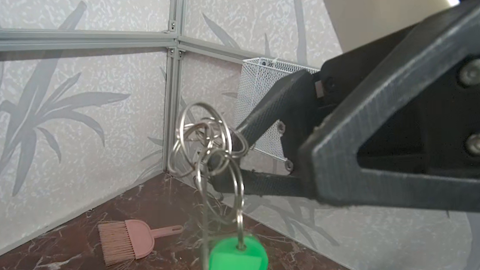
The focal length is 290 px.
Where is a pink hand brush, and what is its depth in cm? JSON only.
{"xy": [127, 237], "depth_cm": 67.0}
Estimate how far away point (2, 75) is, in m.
0.529
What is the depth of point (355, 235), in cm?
73.2
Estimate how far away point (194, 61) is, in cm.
83.5
